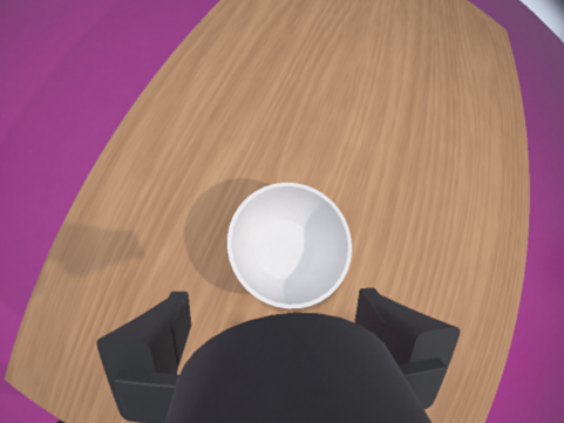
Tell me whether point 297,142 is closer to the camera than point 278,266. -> No.
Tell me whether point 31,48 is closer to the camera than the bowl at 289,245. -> No.
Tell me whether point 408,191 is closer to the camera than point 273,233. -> No.
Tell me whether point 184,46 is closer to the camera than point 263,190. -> No.
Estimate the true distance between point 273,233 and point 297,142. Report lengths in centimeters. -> 9.4 cm.
